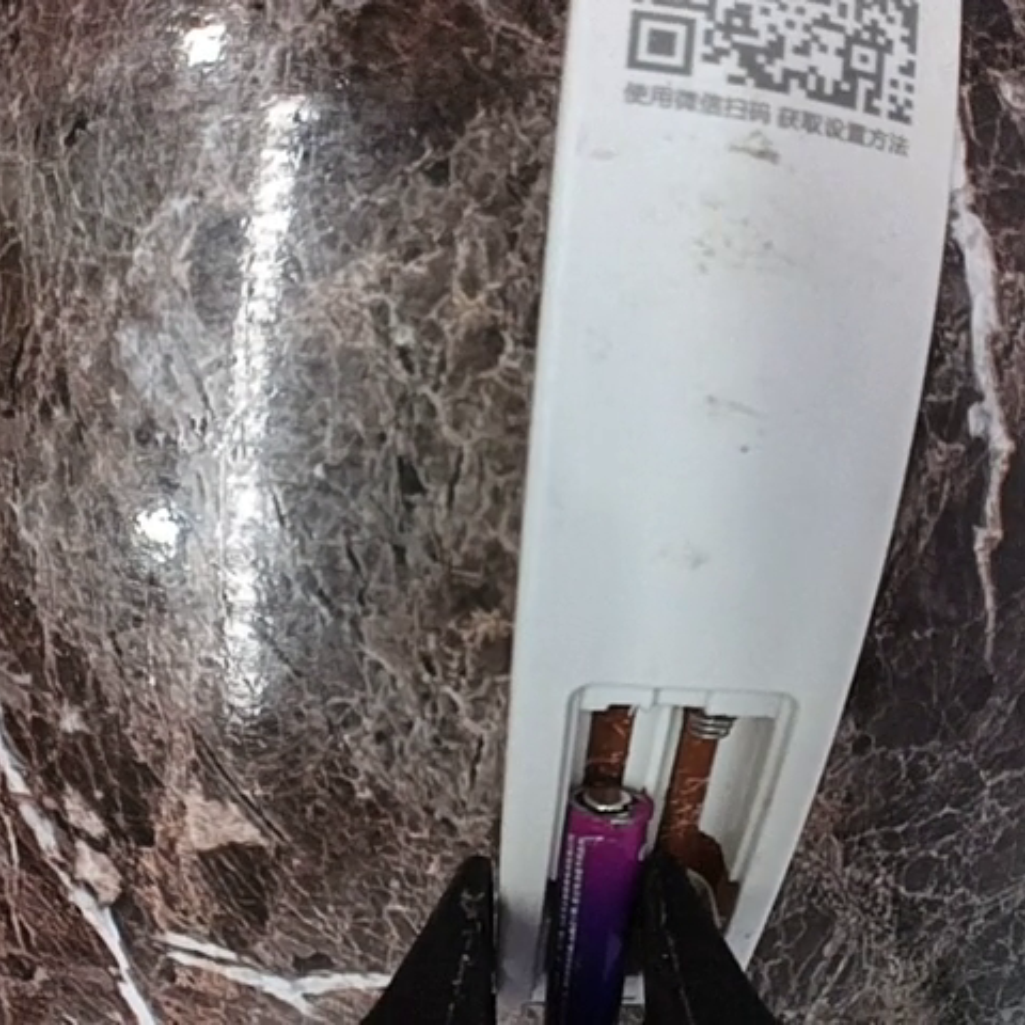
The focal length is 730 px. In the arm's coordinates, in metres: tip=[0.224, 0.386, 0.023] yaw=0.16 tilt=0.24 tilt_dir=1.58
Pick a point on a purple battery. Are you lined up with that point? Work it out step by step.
Purple battery: at (607, 816)
Going straight down, the gripper lands at: (567, 886)
Offset right in the image ≈ 0.004 m
Offset up in the image ≈ 0.021 m
Image right, in the arm's axes = (cos(yaw), sin(yaw)) = (cos(0.16), sin(0.16)) = (0.987, 0.159)
Image up, in the arm's axes = (-sin(yaw), cos(yaw)) = (-0.159, 0.987)
Move = offset right × image right + offset up × image up = 0.004 × (0.987, 0.159) + 0.021 × (-0.159, 0.987) = (0.001, 0.021) m
Goal = tip + move = (0.224, 0.386) + (0.001, 0.021) = (0.225, 0.407) m
Length of the move = √(0.001² + 0.021²) = 0.021 m
Lined up (within 0.02 m)? 0.021 ≥ 0.02, so no
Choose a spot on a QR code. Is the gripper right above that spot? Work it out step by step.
QR code: at (829, 52)
Going straight down, the gripper lands at: (567, 886)
Offset right in the image ≈ 0.022 m
Offset up in the image ≈ 0.098 m
Image right, in the arm's axes = (cos(yaw), sin(yaw)) = (cos(0.16), sin(0.16)) = (0.987, 0.159)
Image up, in the arm's axes = (-sin(yaw), cos(yaw)) = (-0.159, 0.987)
Move = offset right × image right + offset up × image up = 0.022 × (0.987, 0.159) + 0.098 × (-0.159, 0.987) = (0.006, 0.100) m
Goal = tip + move = (0.224, 0.386) + (0.006, 0.100) = (0.230, 0.486) m
Length of the move = √(0.006² + 0.100²) = 0.100 m
Lined up (within 0.02 m)? 0.100 ≥ 0.02, so no
